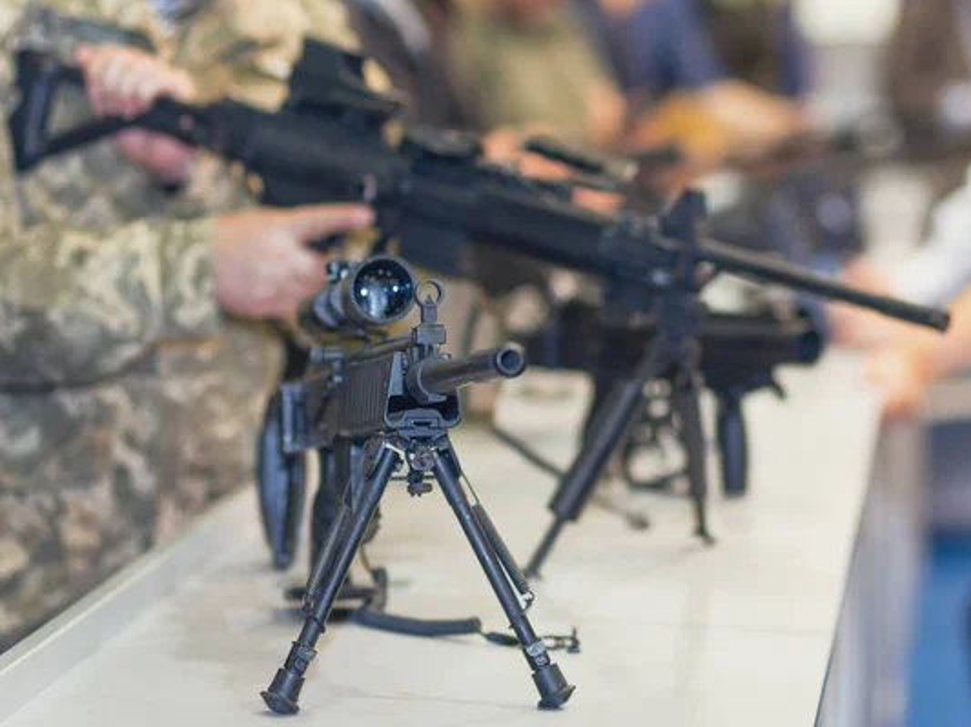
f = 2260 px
The rifle barrel at (817, 285) and the bipod leg at (332, 573): distance?
1) 2.18m 2) 0.59m 3) 1.13m 4) 0.30m
2
how far apart the spot at pixel (2, 624) and the telescopic scope at (361, 296)
1) 0.38m 2) 0.78m 3) 0.19m
2
Checking: how far is the black rifle at (470, 208) from my camera right now?
1) 1.10m 2) 2.36m
2
How much distance separates the camera from the rifle barrel at (817, 285)?
1) 3.61m 2) 2.15m
2
please estimate depth for the telescopic scope at (361, 296)
1) 3.22m 2) 1.87m 3) 1.09m
2
Check which of the spot at pixel (2, 624) and the bipod leg at (332, 573) is farther from the camera.
1) the spot at pixel (2, 624) 2) the bipod leg at (332, 573)
1
The spot at pixel (84, 569) is how far from the camera?
1) 6.63m 2) 1.61m 3) 4.13m 4) 2.58m
4
